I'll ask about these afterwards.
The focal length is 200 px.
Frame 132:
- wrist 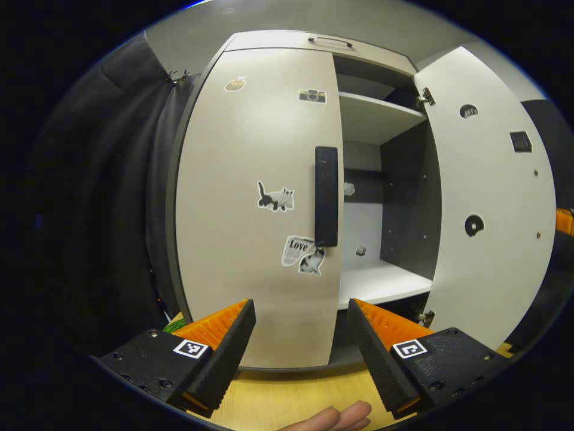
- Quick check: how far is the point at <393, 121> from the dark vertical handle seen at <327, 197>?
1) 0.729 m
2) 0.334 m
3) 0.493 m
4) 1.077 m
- 2
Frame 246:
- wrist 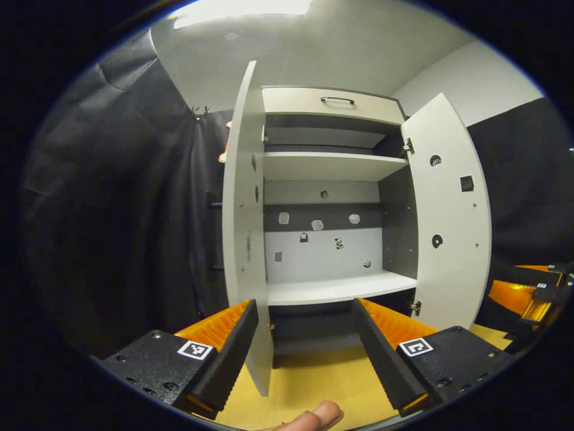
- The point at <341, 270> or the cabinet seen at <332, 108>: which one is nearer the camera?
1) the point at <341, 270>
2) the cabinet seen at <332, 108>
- 2
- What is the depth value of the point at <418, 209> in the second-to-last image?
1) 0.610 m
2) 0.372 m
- 2
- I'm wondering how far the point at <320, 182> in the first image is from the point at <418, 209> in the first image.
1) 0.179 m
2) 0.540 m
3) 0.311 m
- 3
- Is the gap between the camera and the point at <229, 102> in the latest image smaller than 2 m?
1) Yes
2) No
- 1
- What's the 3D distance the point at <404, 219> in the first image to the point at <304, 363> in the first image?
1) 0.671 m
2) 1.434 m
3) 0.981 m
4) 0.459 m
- 4
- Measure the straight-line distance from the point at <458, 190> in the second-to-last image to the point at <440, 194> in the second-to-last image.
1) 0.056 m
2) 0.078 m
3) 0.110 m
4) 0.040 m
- 1
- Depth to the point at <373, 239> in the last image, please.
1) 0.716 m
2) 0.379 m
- 1
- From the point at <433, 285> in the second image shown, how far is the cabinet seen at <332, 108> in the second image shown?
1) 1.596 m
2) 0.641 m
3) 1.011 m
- 2
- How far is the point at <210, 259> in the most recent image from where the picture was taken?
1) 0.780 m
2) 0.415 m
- 1
